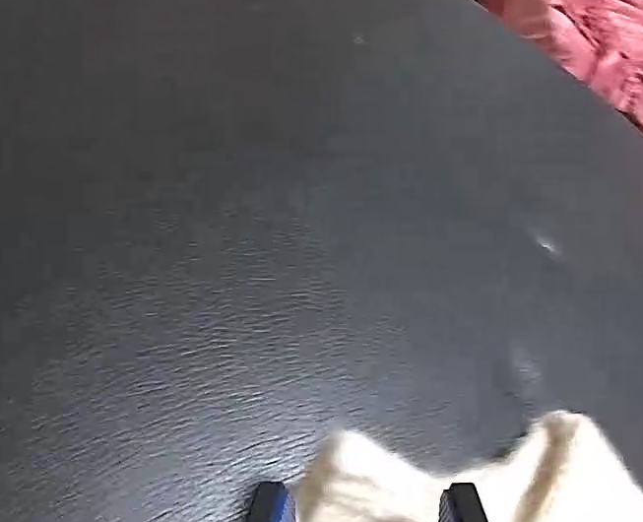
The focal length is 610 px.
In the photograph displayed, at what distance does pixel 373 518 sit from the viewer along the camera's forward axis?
0.476ft

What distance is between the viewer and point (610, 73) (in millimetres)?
736

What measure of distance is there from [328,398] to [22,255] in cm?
10.1

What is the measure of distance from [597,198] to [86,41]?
0.950 ft

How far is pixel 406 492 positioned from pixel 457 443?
0.040 m

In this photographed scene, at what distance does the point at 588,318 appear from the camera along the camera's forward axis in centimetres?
26.1

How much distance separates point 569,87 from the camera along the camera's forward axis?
43.1 centimetres

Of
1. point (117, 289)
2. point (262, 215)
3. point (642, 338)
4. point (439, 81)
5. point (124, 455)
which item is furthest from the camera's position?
point (439, 81)

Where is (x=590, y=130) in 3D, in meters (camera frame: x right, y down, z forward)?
(0.190, -0.098, 0.399)

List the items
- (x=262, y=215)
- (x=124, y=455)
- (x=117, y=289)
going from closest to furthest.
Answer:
1. (x=124, y=455)
2. (x=117, y=289)
3. (x=262, y=215)

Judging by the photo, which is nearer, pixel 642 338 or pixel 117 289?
pixel 117 289

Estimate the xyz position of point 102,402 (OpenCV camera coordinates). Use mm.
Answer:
(-57, 35, 147)

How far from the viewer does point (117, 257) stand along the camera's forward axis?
0.576 ft

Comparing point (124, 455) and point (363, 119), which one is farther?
point (363, 119)

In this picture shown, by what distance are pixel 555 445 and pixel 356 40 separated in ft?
0.775

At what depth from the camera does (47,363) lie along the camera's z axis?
14.6 centimetres

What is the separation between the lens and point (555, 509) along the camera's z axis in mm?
163

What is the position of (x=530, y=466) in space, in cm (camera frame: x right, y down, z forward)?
(6.7, 6.5, 17.8)

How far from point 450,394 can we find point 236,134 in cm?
12.6

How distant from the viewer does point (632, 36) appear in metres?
0.787

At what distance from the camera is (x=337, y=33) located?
31.6 centimetres

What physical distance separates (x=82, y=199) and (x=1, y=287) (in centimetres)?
4.2

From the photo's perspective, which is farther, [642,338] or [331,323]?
[642,338]
